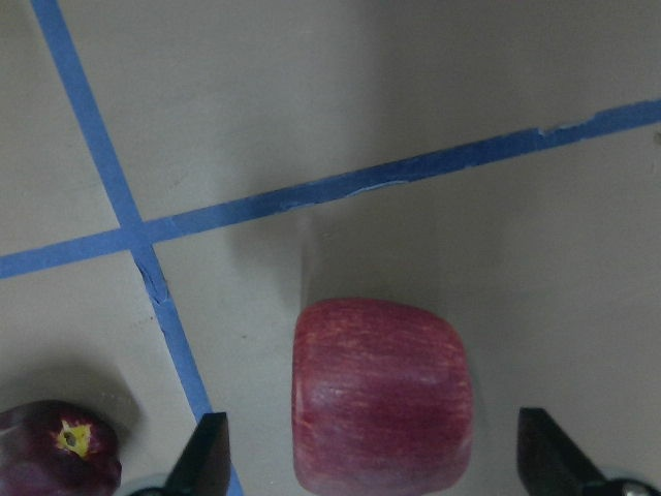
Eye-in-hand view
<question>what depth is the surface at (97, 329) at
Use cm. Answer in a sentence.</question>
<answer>The estimated depth of the surface at (97, 329) from the camera is 22.0 cm.</answer>
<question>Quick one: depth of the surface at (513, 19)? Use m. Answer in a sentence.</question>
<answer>The depth of the surface at (513, 19) is 0.183 m.</answer>
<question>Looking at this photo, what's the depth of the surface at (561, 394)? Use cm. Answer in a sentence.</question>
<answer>From where the picture was taken, the surface at (561, 394) is about 23.2 cm away.</answer>
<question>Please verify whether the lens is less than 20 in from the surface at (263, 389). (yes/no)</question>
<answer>Yes.</answer>
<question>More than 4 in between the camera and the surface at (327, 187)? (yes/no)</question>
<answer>Yes.</answer>
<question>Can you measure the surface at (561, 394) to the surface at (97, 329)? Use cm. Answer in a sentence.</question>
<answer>The straight-line distance between the surface at (561, 394) and the surface at (97, 329) is 22.2 cm.</answer>
